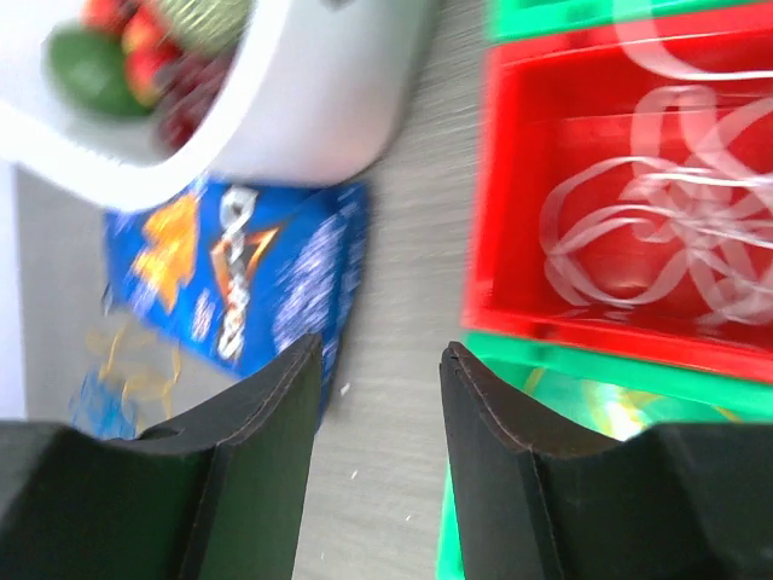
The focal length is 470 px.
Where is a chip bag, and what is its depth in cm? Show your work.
Position in the image: (237, 271)
Endpoints: (231, 371), (238, 185)
Size in the image = √((238 - 231)² + (371 - 185)²) = 186 px
Actual size ≈ 14.8 cm
Depth = focal length × actual size / size in the image = 470 × 14.8 / 186 = 37.4 cm
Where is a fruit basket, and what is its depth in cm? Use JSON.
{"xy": [309, 102], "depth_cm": 22.6}
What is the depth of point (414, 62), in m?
0.292
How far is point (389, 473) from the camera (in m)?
0.326
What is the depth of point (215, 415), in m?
0.084
